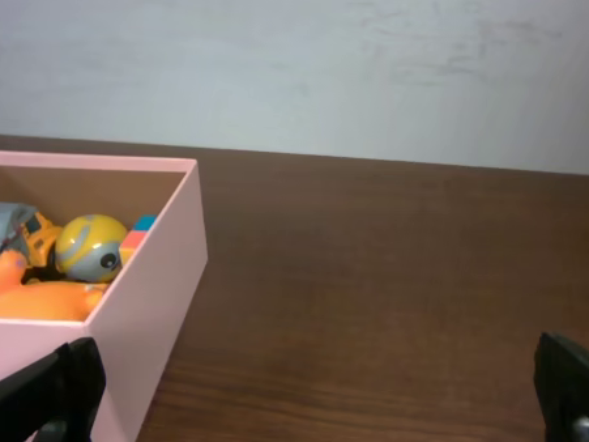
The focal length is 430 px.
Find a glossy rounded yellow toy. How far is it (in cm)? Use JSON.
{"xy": [92, 237], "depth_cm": 33.5}
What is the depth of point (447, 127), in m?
0.584
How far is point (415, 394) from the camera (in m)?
0.281
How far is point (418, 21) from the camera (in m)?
0.524
